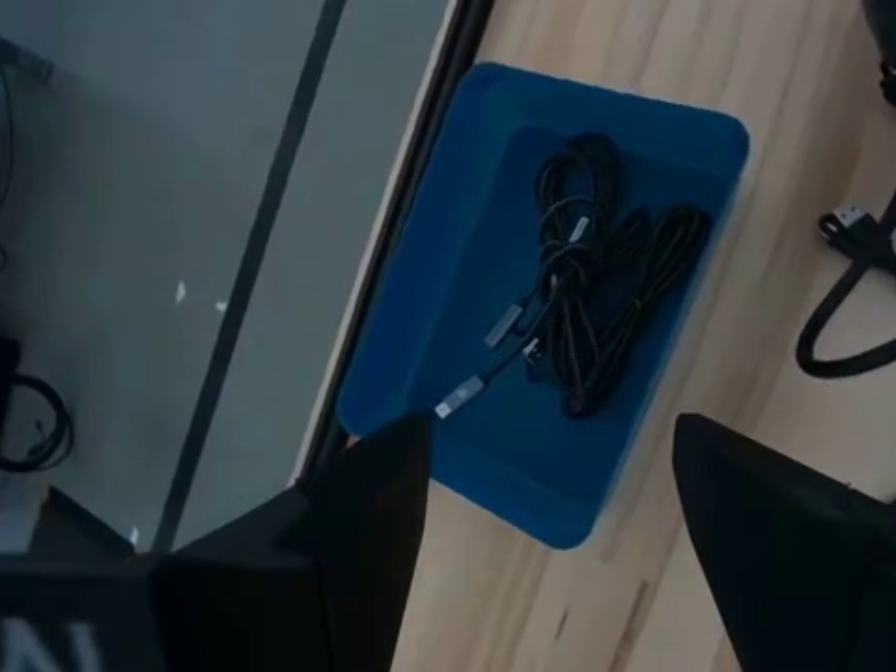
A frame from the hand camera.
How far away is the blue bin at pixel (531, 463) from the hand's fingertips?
Roughly 12.3 inches.
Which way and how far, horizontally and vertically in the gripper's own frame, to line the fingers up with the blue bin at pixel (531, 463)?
0.2 inches right, 6.5 inches down.
